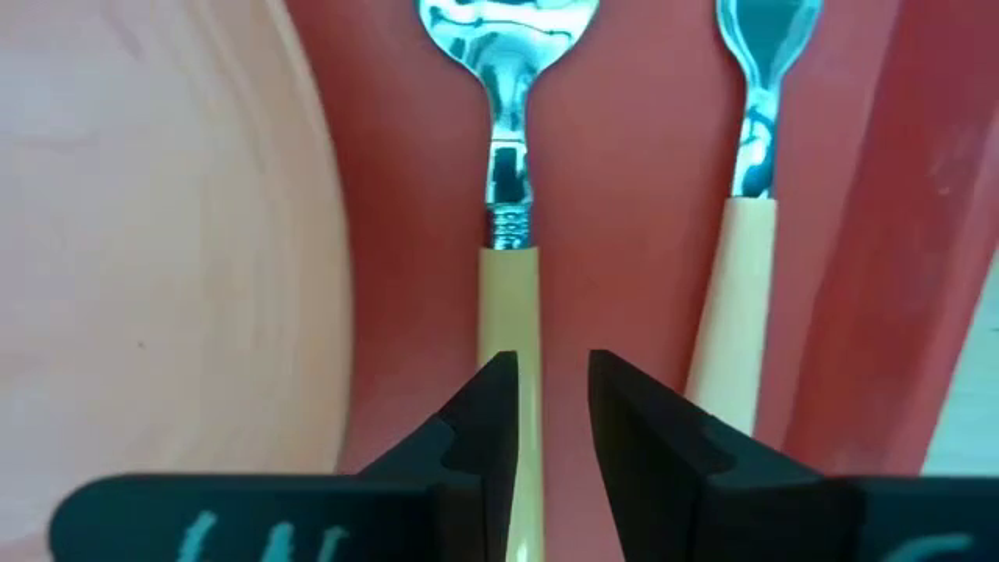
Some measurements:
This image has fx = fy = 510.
Operator: The fork at (750, 186): how far above or below the gripper axis, as the wrist camera sees it? Round it.
Robot: 0.04 m up
Operator: Along the gripper's forward direction, how far do the fingertips have left to the fork at (750, 186)? Round it.
Robot: Approx. 0.02 m
Operator: Check whether the fork at (750, 186) lies right of the TCP. True or false?
Robot: True
Operator: Relative to the hand, does the spoon at (503, 186) fall on the left or right?
Robot: Left
